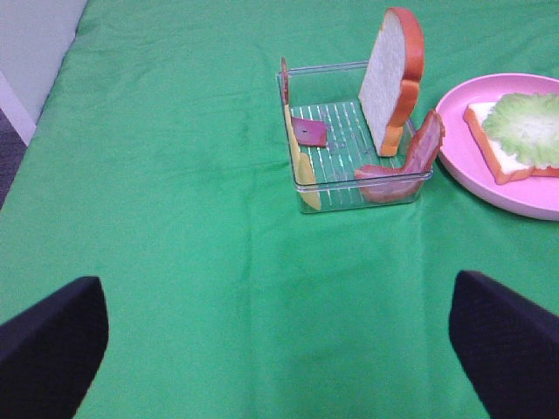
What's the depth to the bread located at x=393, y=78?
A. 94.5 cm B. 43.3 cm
B
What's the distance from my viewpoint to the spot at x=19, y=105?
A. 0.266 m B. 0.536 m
B
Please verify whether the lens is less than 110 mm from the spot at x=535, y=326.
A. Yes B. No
A
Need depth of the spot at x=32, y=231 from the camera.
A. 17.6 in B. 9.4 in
A
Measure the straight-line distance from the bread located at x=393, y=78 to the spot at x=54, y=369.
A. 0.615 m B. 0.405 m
B
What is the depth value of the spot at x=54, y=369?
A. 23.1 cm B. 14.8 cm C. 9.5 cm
C
